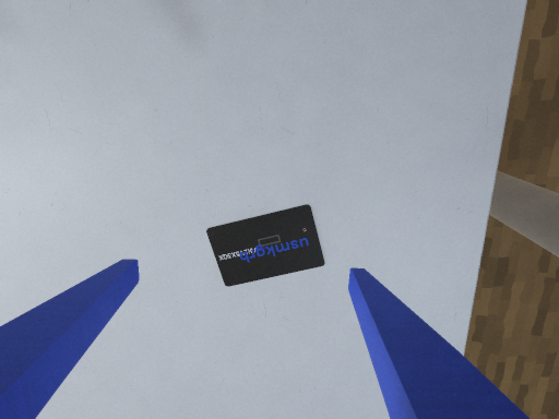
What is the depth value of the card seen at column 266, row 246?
29.0 cm
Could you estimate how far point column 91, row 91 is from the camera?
26.1 cm
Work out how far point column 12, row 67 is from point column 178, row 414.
32.8 cm
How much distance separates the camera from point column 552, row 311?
105.3 cm
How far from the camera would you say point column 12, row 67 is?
25.8 cm
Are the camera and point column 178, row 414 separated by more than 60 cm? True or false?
False
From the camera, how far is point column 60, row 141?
27.3 cm
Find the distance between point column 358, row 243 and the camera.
28.6 cm
